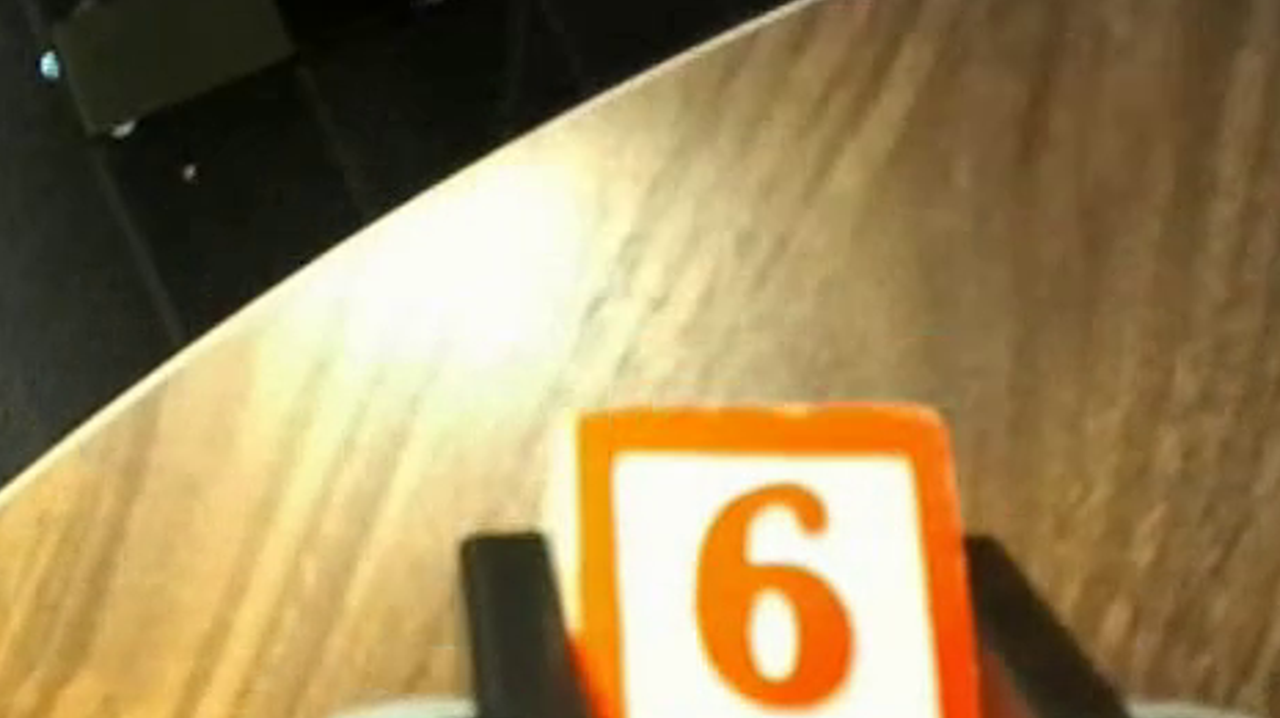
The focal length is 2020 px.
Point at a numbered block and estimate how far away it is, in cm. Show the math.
Position in the image: (752, 524)
Edge pixels: (578, 658), (970, 623)
Size in pixels = √((970 - 578)² + (658 - 623)²) = 394 px
Physical size ≈ 3.0 cm
Distance from the camera = focal length · physical size / size in pixels = 2020 · 3.0 / 394 = 15.4 cm
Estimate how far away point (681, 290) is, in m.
0.222
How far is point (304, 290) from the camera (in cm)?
22.8
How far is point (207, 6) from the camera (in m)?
1.182
